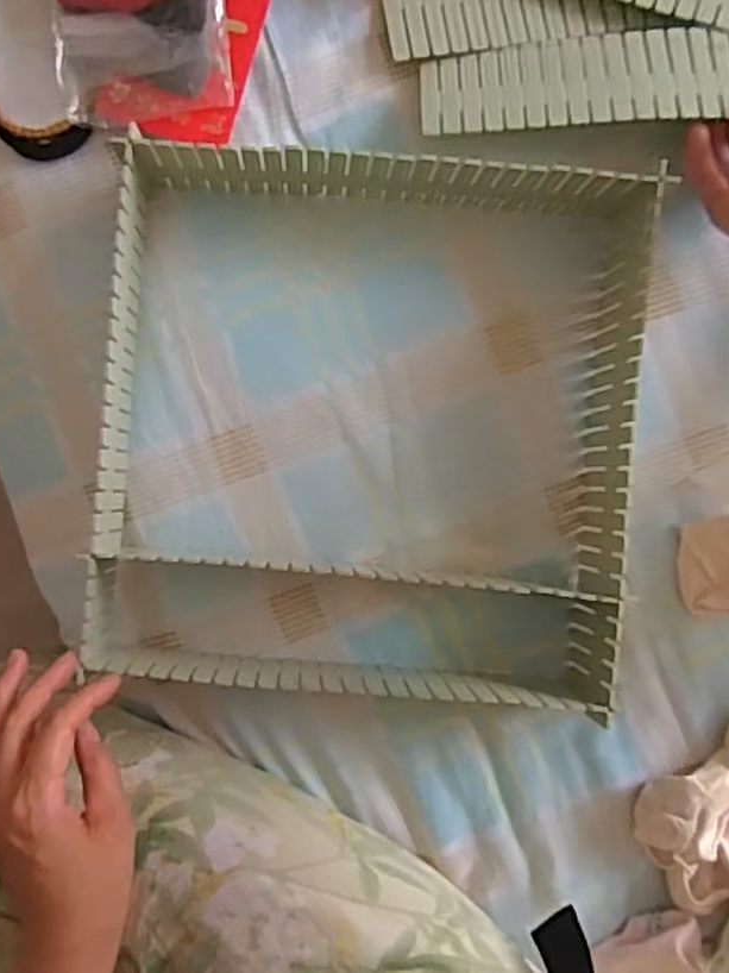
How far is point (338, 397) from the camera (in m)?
0.457
